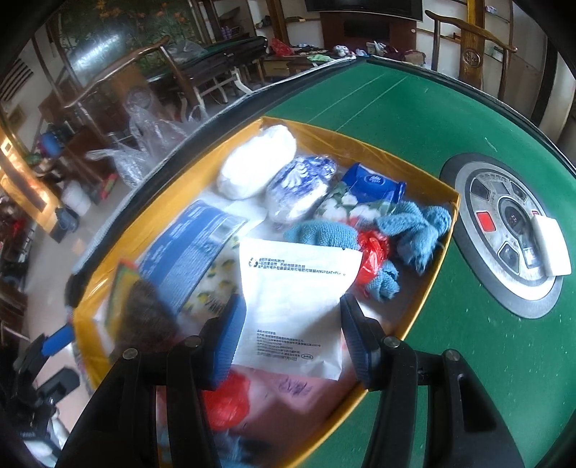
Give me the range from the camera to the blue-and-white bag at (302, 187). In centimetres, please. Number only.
18.0
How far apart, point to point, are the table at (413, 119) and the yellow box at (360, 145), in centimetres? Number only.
17.9
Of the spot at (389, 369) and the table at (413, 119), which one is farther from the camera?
table at (413, 119)
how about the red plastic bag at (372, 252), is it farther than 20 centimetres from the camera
No.
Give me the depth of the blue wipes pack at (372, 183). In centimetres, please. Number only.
16.8
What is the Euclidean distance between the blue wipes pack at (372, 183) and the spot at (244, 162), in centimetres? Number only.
11.2
